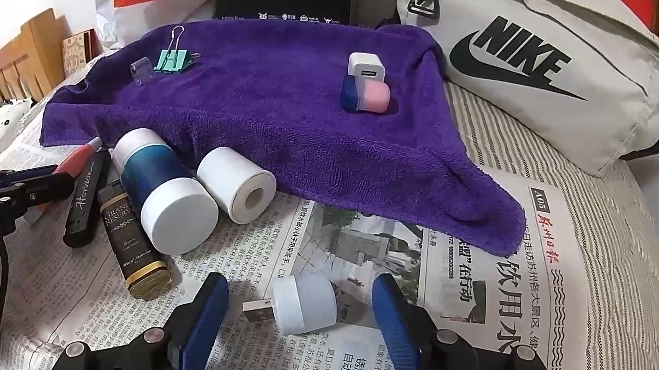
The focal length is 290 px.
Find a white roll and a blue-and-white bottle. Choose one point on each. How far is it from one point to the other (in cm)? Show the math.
White roll: at (239, 186), depth ~ 12.5 cm
Blue-and-white bottle: at (160, 188), depth ~ 11.5 cm
Gap across the image ~ 3.4 cm
Depth gap = 12.5 - 11.5 = 1.0 cm
Distance = sqrt(gap across the image**2 + depth gap**2) = sqrt(3.4**2 + 1.0**2) = 3.5 cm
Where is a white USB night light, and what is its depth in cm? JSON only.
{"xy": [304, 305], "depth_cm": 10.2}
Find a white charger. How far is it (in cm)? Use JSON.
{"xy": [367, 68], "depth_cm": 21.0}
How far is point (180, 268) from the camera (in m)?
0.128
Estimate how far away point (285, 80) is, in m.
0.237
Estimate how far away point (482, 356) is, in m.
0.065
